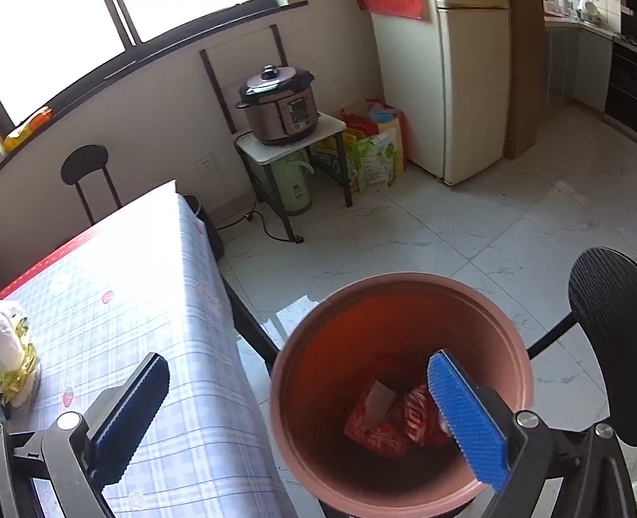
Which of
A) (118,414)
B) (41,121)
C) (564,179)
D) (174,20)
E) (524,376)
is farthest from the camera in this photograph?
(564,179)

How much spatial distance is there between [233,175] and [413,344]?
134.9cm

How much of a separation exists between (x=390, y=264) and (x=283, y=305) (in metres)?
0.445

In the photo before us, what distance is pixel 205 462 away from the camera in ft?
0.724

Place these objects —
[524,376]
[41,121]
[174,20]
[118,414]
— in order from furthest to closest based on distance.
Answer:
[174,20] → [41,121] → [524,376] → [118,414]

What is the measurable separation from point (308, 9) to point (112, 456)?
161.1cm

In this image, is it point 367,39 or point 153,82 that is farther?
point 367,39

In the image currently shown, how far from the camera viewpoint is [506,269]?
1106mm

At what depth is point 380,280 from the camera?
0.349 meters

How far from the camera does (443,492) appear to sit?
0.221 meters

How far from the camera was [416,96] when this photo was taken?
1.271 m

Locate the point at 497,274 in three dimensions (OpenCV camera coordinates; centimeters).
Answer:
(69.7, 5.7, 110.2)

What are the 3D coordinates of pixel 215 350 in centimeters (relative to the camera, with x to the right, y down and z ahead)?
(-11.2, 10.1, 32.8)

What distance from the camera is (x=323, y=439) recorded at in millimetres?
343

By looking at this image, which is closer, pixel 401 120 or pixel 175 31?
pixel 175 31

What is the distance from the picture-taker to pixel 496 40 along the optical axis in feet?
3.236

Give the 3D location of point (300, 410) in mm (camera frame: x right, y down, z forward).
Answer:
(-17, 162, 316)

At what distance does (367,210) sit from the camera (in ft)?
4.779

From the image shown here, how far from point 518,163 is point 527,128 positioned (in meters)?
0.222

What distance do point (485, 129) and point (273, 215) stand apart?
44.68 inches

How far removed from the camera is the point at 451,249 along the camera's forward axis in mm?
1222

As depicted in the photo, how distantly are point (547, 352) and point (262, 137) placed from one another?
1.289m

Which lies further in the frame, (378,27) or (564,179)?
(564,179)
